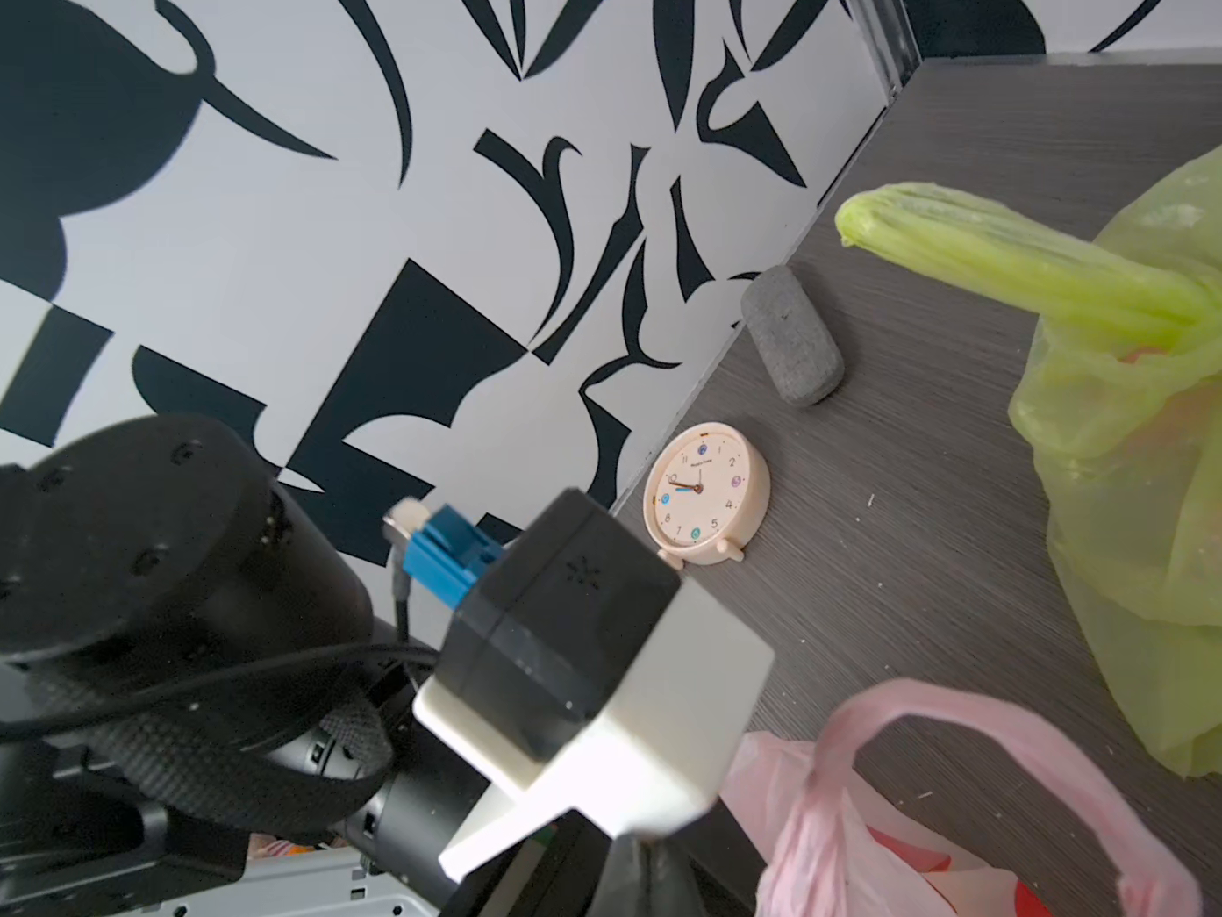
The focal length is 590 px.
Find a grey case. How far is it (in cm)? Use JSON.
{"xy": [792, 348], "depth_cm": 53.7}
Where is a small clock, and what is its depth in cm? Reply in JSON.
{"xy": [708, 499], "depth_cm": 54.5}
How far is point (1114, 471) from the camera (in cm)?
25.3
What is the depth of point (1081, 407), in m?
0.236
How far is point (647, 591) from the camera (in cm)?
9.5
